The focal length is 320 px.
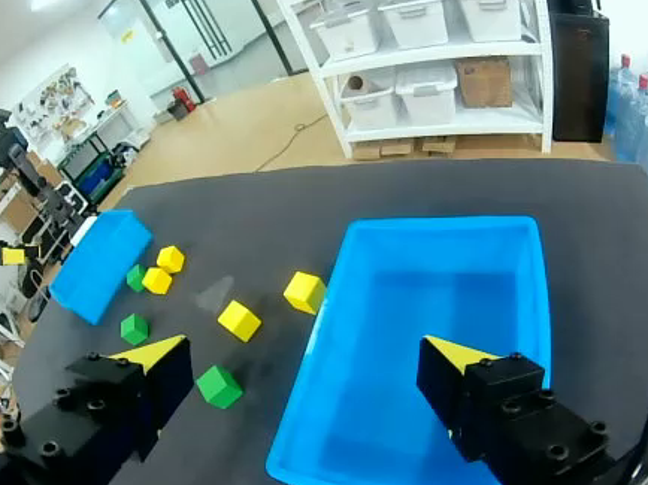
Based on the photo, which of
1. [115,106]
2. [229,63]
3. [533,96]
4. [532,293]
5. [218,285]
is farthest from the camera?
[115,106]

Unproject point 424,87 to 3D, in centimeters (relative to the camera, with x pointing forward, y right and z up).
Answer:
(126.0, 46.1, 70.1)

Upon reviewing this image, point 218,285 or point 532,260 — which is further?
point 218,285

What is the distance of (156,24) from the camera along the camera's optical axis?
10.371 feet

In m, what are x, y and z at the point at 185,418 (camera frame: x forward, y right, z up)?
(0.295, -0.156, -0.203)

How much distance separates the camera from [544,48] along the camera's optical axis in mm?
873

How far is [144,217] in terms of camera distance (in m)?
0.667

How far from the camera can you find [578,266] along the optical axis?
9.51 inches

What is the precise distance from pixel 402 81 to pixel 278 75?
8.476 feet

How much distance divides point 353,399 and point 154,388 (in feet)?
0.723

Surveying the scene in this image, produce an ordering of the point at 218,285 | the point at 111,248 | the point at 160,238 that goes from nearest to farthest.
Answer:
the point at 218,285
the point at 111,248
the point at 160,238

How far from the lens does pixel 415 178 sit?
41.0 centimetres

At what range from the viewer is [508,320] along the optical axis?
242 mm

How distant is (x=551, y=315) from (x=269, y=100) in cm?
319.8

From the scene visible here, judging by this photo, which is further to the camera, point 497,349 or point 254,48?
point 254,48

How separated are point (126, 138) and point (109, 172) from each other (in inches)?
37.51

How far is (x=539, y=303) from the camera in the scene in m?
0.181

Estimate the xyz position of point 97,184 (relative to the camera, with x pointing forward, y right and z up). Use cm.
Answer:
(336.0, -299.7, 75.0)

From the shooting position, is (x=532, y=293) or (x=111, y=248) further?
(x=111, y=248)

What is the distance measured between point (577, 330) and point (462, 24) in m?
1.536

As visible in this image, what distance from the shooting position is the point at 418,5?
978mm

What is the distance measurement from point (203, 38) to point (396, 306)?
14.252 feet

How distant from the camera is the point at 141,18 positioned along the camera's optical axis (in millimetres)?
3121
